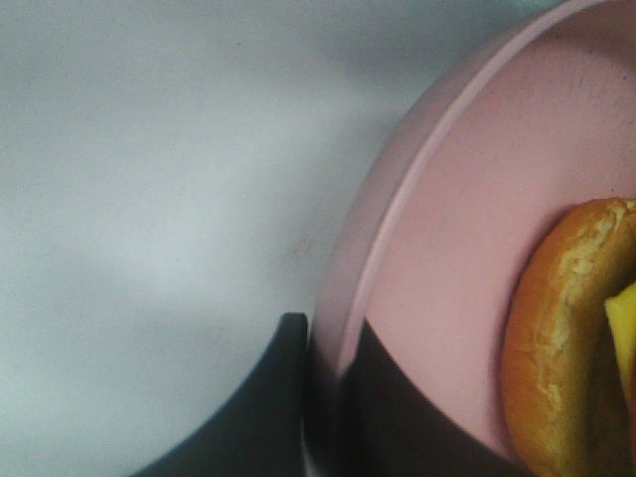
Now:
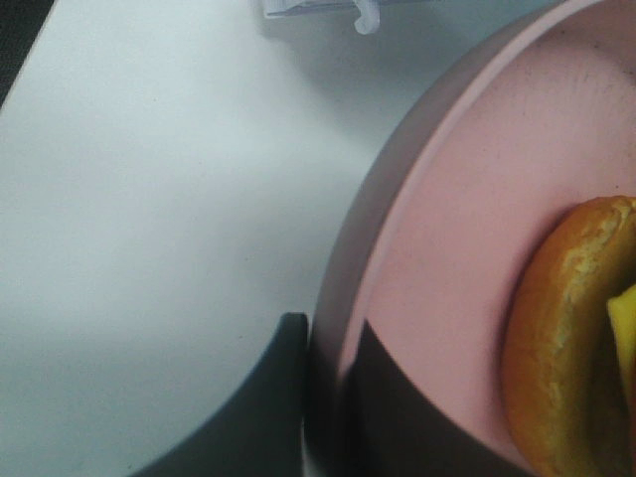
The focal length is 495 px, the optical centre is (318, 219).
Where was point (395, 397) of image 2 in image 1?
on the gripper
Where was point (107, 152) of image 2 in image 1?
out of view
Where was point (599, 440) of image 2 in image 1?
moved
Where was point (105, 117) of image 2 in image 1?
out of view
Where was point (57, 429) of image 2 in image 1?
out of view
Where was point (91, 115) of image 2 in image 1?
out of view
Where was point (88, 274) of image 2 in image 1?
out of view
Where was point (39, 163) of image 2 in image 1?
out of view
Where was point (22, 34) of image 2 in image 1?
out of view
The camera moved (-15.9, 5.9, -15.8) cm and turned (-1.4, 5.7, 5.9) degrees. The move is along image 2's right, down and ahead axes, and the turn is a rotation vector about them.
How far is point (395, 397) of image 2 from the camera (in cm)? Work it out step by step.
Match in image 1: it moves with the camera, so can't triangulate
Estimated depth: about 8.1 cm
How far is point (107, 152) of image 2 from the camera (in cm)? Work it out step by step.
Match in image 1: out of view, so can't triangulate
Estimated depth: about 23.6 cm
